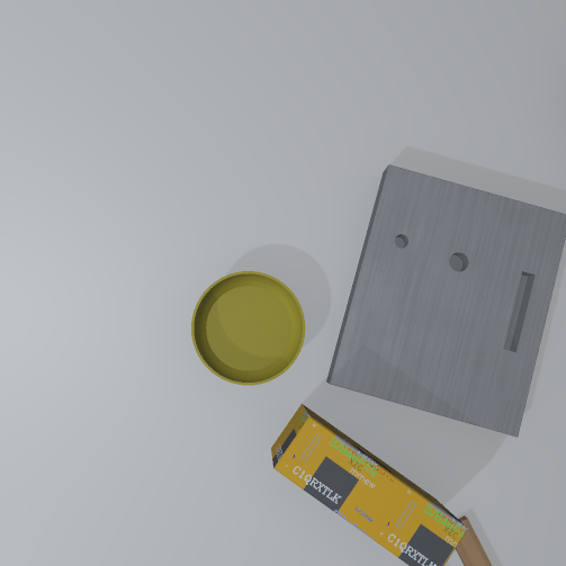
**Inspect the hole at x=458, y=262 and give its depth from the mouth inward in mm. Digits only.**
8

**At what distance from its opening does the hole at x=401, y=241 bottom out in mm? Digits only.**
8

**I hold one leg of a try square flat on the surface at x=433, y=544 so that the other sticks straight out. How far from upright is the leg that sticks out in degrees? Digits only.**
0

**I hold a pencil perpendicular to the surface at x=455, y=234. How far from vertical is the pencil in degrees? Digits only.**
0

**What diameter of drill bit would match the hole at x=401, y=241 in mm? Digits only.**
9

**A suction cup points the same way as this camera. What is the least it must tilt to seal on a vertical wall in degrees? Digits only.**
83

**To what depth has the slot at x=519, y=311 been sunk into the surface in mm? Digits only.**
8

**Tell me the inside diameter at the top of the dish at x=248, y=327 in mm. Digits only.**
65

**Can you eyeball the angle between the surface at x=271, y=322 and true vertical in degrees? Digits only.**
90

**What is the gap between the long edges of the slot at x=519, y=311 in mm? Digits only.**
8

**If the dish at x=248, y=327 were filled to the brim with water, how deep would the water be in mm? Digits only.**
13

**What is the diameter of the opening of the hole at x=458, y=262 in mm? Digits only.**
12

